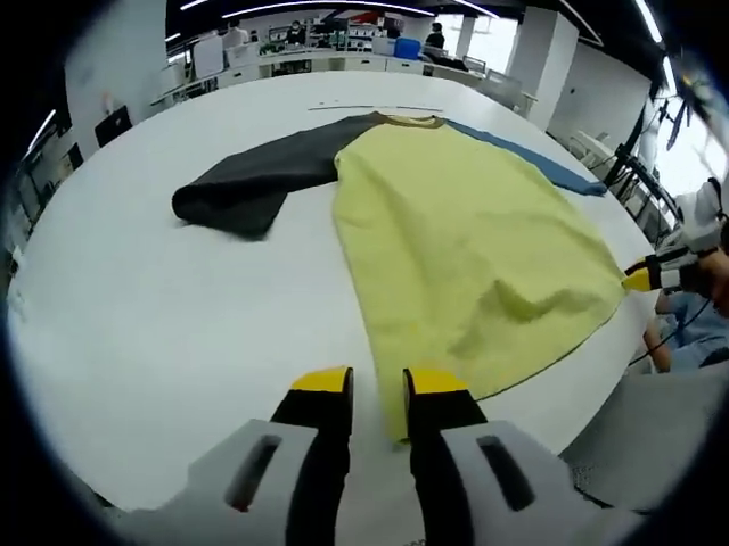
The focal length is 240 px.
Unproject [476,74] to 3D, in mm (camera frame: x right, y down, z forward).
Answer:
(1200, -2284, 1974)

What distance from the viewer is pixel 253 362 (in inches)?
4.81

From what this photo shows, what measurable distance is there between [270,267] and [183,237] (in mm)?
107

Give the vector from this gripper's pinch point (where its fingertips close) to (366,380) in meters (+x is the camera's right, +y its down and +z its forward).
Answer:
(-0.003, 0.014, 0.001)

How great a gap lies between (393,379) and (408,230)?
0.381ft

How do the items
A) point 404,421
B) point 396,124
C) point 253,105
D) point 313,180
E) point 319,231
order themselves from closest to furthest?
point 404,421, point 319,231, point 313,180, point 396,124, point 253,105

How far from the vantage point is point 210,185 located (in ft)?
0.59

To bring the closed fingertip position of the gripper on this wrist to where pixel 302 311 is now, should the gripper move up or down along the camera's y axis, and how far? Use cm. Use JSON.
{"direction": "up", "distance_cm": 2.2}

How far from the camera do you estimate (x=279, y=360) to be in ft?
0.41

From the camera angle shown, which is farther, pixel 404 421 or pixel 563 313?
pixel 563 313

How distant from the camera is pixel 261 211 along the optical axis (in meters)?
0.19

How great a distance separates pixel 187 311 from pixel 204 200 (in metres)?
0.11

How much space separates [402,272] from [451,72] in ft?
10.54

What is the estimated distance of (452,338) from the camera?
14.1cm

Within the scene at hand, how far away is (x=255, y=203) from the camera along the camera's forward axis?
19.6 centimetres

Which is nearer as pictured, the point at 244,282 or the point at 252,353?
the point at 252,353

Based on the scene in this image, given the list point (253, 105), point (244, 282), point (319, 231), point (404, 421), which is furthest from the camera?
point (253, 105)

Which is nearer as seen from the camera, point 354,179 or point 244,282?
point 244,282

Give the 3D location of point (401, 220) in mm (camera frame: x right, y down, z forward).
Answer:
(22, -39, 199)

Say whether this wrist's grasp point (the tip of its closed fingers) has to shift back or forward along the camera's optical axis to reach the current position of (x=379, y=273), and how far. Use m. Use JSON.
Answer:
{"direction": "forward", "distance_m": 0.043}

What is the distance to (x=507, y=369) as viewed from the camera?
0.428ft

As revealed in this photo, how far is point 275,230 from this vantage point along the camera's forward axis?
7.27 inches

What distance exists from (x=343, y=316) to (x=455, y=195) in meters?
0.17

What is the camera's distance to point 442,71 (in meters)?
2.20

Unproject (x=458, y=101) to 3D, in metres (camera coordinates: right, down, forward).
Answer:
(0.243, -0.485, 0.554)

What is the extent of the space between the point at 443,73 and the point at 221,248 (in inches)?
130.70

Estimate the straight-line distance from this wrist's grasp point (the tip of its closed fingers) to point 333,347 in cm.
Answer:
2.5
